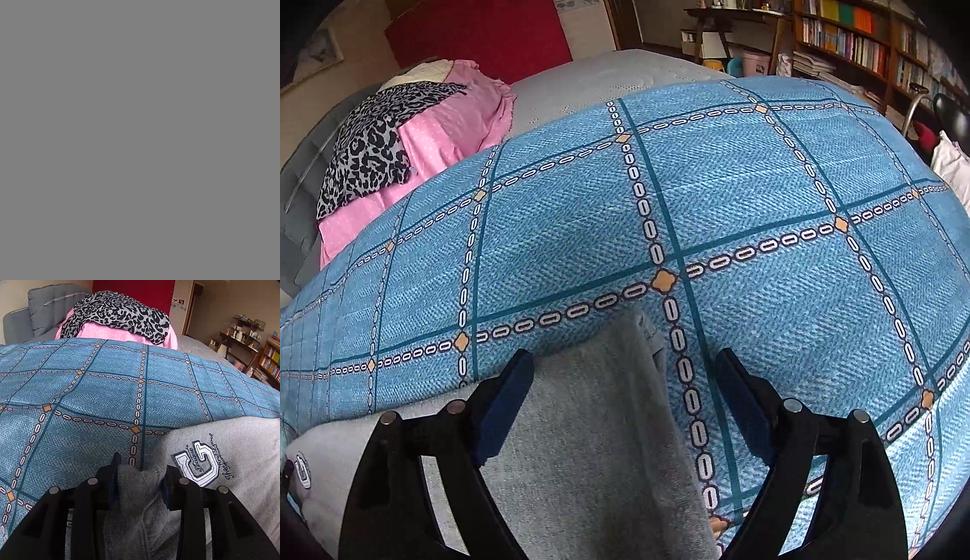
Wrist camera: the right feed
### From the camera's viewpoint, is the pants @ 595,430 closer in than the bedspread @ 775,207?
A. Yes
B. No
A

### I want the depth gap: how far behind point 640,369 is point 703,84?
A. 10 centimetres
B. 7 centimetres
A

### Give me the direct distance from the bedspread @ 775,207 to the pants @ 595,430.
A. 16 centimetres
B. 25 centimetres
A

### Quick one: depth of point 722,236?
A. 6 centimetres
B. 63 centimetres
C. 14 centimetres
D. 29 centimetres
C

### How far into the scene is point 681,343, counting from the camera?
A. 21 centimetres
B. 7 centimetres
C. 12 centimetres
D. 4 centimetres
C

### Looking at this photo, what's the depth of point 759,402?
A. 12 centimetres
B. 7 centimetres
B

### I need to know: is point 463,314 nearer the camera than point 580,500 is?
A. Yes
B. No
B

